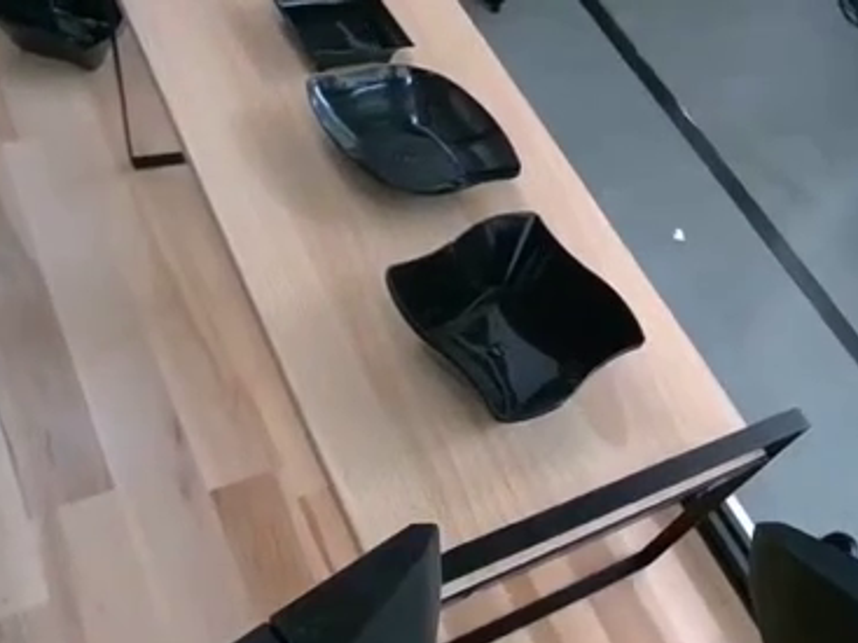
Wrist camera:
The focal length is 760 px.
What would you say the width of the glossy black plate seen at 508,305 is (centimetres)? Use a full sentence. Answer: The real-world width of the glossy black plate seen at 508,305 is close to 8.5 cm.
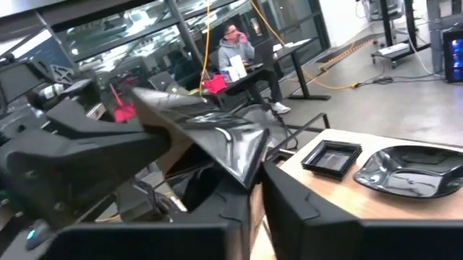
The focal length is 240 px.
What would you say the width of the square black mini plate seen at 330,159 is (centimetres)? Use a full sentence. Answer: The real-world width of the square black mini plate seen at 330,159 is close to 6.5 cm.
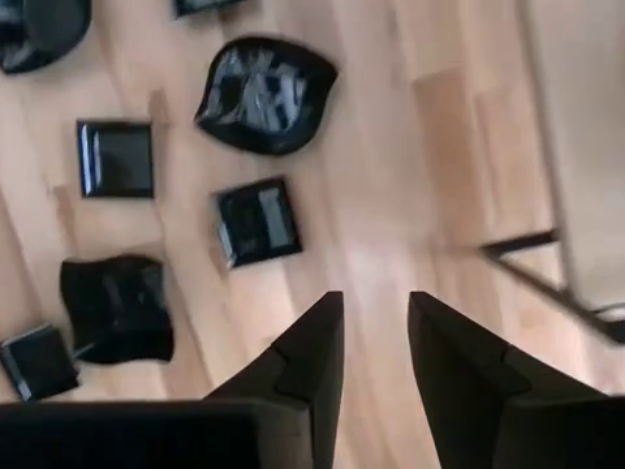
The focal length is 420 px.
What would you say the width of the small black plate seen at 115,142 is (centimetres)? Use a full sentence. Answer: The real-world width of the small black plate seen at 115,142 is close to 5.7 cm.
